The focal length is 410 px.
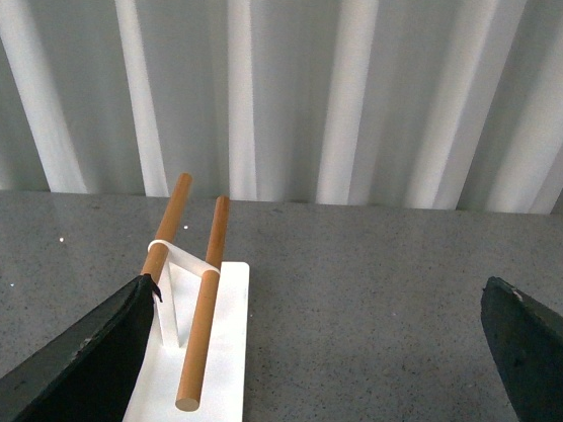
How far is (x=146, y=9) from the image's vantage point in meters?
0.493

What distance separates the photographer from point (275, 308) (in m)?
0.462

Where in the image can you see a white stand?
(212,364)

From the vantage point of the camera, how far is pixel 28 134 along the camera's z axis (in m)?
0.628

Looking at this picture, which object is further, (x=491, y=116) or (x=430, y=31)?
(x=491, y=116)

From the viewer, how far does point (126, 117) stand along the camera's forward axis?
615mm

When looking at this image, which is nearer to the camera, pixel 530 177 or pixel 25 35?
pixel 25 35

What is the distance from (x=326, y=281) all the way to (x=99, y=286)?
0.899 feet

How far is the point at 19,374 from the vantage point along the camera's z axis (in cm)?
6.5

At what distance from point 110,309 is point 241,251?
0.471 meters

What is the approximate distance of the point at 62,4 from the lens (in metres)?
0.519

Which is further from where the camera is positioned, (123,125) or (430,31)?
(123,125)

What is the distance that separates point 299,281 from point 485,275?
0.816ft

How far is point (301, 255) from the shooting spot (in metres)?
0.550

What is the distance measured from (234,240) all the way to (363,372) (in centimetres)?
25.9

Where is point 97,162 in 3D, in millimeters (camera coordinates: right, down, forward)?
(-299, -79, 652)

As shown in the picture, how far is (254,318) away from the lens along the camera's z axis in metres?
0.448

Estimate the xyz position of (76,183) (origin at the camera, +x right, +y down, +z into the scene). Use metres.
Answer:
(-0.334, -0.044, 0.651)

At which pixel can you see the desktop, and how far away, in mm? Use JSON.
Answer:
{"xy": [358, 313], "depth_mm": 463}
